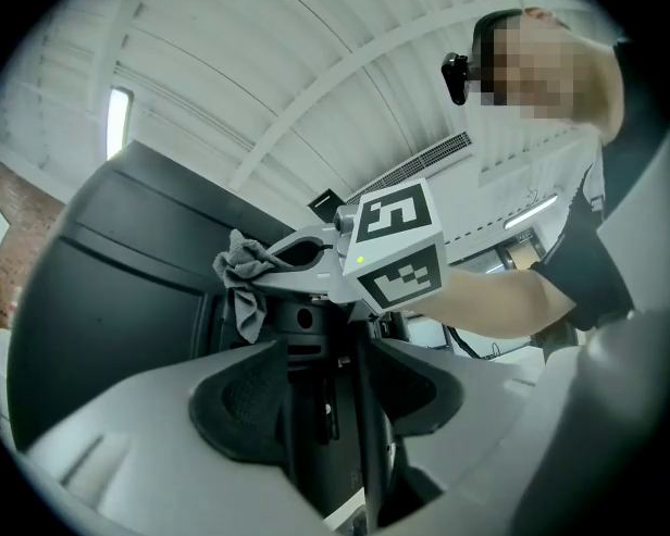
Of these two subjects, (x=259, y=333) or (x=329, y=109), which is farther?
(x=329, y=109)

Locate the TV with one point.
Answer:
[100,279]

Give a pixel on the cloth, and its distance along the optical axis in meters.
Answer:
[243, 283], 0.166 meters

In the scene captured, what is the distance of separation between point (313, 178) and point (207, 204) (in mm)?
1554

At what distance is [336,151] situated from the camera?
1337 millimetres

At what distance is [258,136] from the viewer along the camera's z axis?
3.581 feet

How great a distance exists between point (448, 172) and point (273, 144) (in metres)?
1.588

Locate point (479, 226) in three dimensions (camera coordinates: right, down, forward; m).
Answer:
(2.892, -0.799, 2.650)

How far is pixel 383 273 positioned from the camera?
0.338ft

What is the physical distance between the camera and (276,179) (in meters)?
1.524

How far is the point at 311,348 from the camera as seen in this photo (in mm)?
232

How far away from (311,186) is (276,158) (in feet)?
1.565

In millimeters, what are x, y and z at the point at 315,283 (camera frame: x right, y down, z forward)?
(-17, 14, 147)

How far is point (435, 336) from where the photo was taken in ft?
10.448

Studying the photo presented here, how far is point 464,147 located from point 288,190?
5.830ft

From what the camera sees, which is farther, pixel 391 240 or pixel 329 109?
pixel 329 109

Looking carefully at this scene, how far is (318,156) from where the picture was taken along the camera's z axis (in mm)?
1355

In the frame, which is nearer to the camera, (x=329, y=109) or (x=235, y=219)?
(x=235, y=219)

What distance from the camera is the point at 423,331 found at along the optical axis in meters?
3.362
